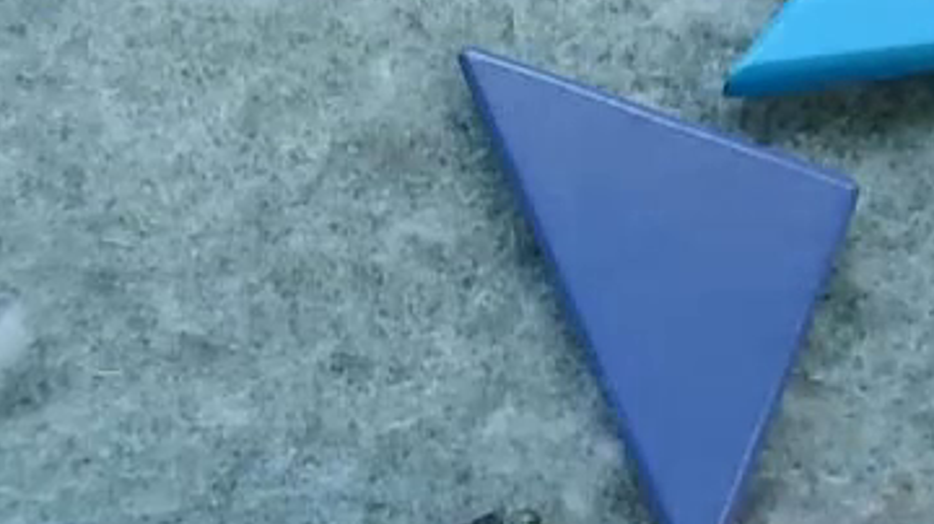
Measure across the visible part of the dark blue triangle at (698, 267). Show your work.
Actual span ≈ 3.3 cm
Opposite edges: (570, 324), (856, 199)
Span in pixels = √((856 − 570)² + (324 − 199)²) = 312 px
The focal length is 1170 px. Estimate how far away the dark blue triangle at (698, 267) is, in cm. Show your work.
Distance = focal length × actual span ÷ span in pixels = 1170 × 3.3 ÷ 312 = 12.4 cm
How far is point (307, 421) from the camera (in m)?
0.14
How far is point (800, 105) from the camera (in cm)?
13.6
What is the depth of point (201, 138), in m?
0.14
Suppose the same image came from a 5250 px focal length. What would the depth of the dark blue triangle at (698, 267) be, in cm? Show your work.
Distance = focal length × actual span ÷ span in pixels = 5250 × 3.3 ÷ 312 = 55.5 cm
